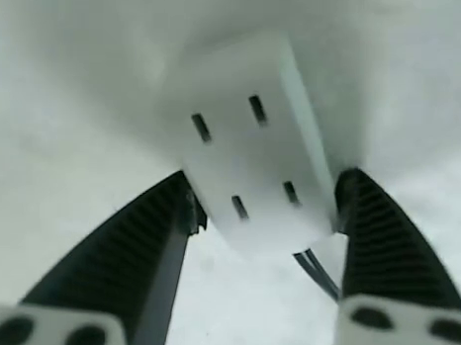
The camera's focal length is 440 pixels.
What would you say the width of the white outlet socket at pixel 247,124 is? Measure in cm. 3.4
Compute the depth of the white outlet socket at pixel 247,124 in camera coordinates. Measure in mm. 100
